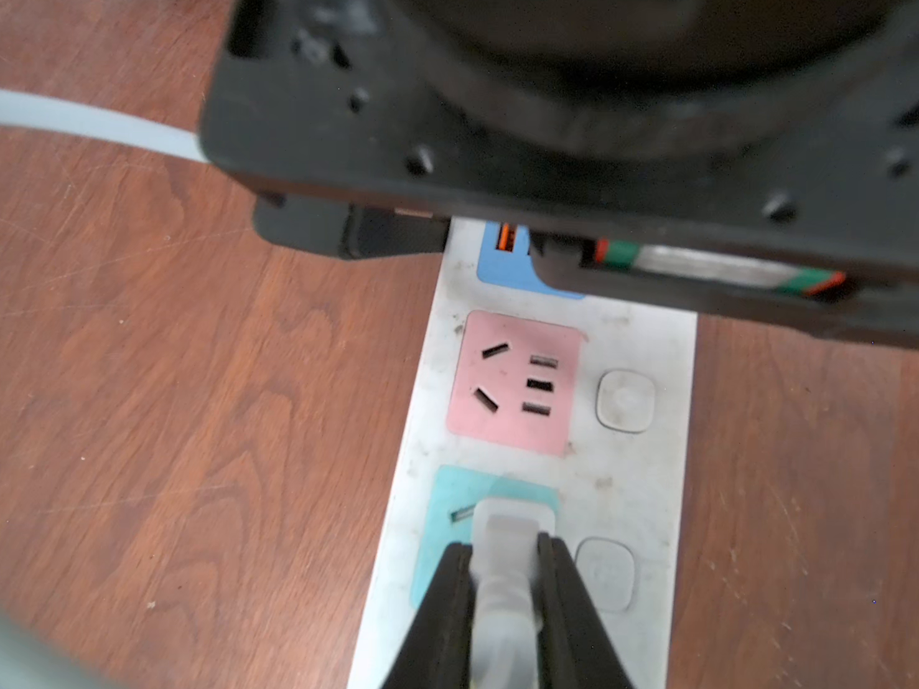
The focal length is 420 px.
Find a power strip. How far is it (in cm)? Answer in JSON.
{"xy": [608, 476], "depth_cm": 11.3}
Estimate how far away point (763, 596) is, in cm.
13.1
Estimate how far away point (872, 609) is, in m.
0.129
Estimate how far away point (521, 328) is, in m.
0.123
